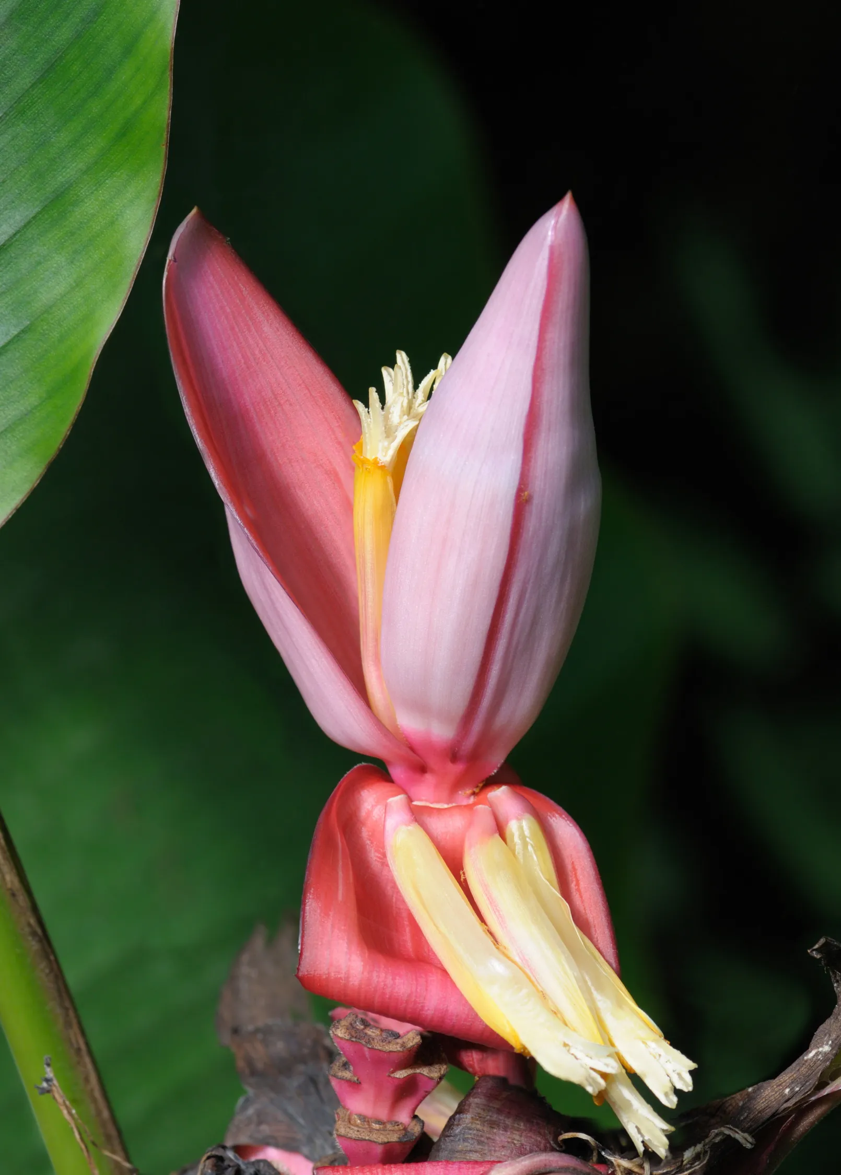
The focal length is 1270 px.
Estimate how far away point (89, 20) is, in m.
0.230
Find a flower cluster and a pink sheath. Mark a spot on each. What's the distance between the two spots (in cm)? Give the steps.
Flower cluster: pixel (432, 655), depth ≈ 23.0 cm
Pink sheath: pixel (385, 927), depth ≈ 22.8 cm
Offset across the image ≈ 5.0 cm
Depth offset = 23.0 - 22.8 = 0.2 cm
Distance = √(offset across the image² + depth offset²) = √(5.0² + 0.2²) = 5.0 cm
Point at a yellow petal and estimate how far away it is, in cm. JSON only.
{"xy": [482, 956], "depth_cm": 21.5}
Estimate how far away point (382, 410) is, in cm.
25.1
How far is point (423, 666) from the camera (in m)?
0.232
